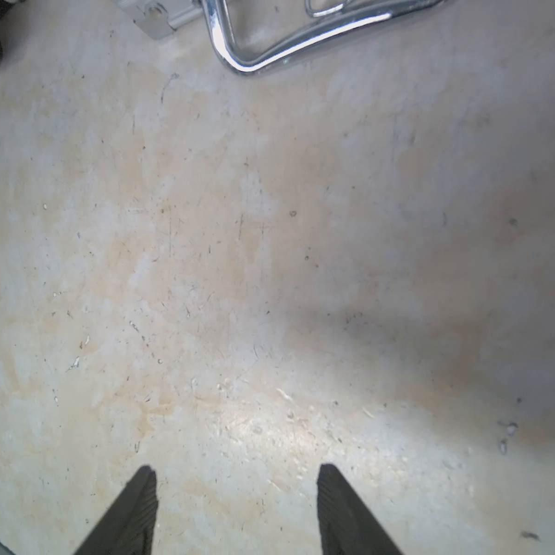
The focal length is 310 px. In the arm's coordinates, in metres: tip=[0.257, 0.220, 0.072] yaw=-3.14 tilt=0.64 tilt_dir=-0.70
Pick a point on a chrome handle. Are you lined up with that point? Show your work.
Chrome handle: at (361, 18)
Where the gripper would land if lowered straight down: (307, 394)
Offset right in the image ~ 0.021 m
Offset up in the image ~ 0.147 m
Image right, in the arm's axes = (cos(yaw), sin(yaw)) = (cos(-3.14), sin(-3.14)) = (-1.000, -0.002)
Image up, in the arm's axes = (-sin(yaw), cos(yaw)) = (0.002, -1.000)
Move = offset right * image right + offset up * image up = 0.021 * (-1.000, -0.002) + 0.147 * (0.002, -1.000) = (-0.021, -0.147) m
Target = tip + move = (0.257, 0.220) + (-0.021, -0.147) = (0.236, 0.073) m
Distance to move = sqrt((-0.021)**2 + (-0.147)**2) = 0.148 m
Lined up (within 0.02 m)? 0.148 >= 0.02, so no
